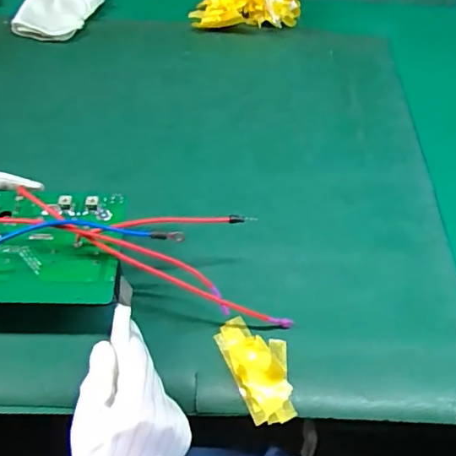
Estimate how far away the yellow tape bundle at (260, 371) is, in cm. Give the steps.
Endpoints: (238, 317), (288, 421)
Physical span ≈ 9.8 cm
Span in pixels = √((288 − 238)² + (421 − 317)²) = 115 px
Focal length ≈ 520 px
Distance = focal length × physical span / span in pixels = 520 × 9.8 / 115 = 44.3 cm
